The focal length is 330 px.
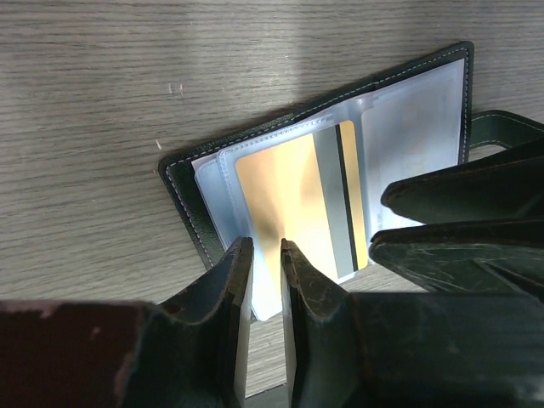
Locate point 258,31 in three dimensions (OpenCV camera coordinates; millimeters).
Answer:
(-5, -65, 124)

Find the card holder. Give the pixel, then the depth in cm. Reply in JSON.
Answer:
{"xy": [416, 119], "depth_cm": 16.0}

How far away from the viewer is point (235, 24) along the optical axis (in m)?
0.120

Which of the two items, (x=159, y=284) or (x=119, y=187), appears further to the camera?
(x=159, y=284)

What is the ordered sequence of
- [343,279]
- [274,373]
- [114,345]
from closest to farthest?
1. [114,345]
2. [343,279]
3. [274,373]

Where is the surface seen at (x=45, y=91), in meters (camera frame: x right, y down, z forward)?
(-0.074, -0.037, 0.107)

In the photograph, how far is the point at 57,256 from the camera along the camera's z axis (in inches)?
5.16

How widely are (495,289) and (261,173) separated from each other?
0.313 ft

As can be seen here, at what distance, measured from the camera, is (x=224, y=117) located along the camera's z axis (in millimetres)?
133

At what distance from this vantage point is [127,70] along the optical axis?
113 mm

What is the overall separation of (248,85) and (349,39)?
0.048m

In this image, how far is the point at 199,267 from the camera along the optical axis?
15.9 centimetres

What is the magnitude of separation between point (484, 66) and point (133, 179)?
18.1cm

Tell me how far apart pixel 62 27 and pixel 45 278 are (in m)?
0.094

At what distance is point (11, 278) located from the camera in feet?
0.420

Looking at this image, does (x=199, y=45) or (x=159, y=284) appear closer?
(x=199, y=45)

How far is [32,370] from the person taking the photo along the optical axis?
2.9 cm

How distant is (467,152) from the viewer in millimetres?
187
